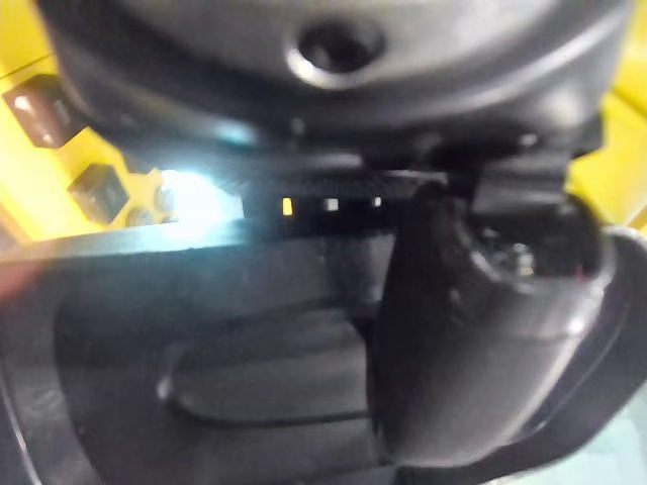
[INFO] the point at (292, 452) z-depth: 11 cm.
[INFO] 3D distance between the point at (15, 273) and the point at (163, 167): 5 cm.
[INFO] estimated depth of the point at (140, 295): 8 cm.
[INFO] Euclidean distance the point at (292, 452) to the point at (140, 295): 8 cm.
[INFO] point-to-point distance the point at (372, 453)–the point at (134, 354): 9 cm.
